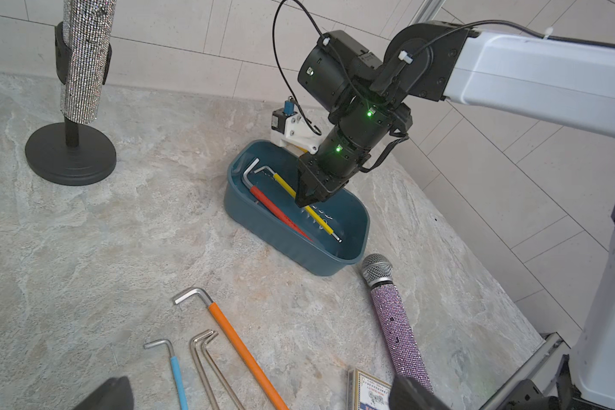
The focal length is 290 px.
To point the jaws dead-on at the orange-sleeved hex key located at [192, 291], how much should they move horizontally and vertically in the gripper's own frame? 8.7 centimeters left, 14.4 centimeters down
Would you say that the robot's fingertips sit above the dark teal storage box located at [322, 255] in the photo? no
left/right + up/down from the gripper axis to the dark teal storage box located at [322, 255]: 8.2 centimeters right, 14.0 centimeters down
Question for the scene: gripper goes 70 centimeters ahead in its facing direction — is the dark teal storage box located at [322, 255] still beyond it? no
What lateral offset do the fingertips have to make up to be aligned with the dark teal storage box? 8.2 centimeters right
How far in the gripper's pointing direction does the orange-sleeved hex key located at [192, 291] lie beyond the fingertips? 21.6 centimeters
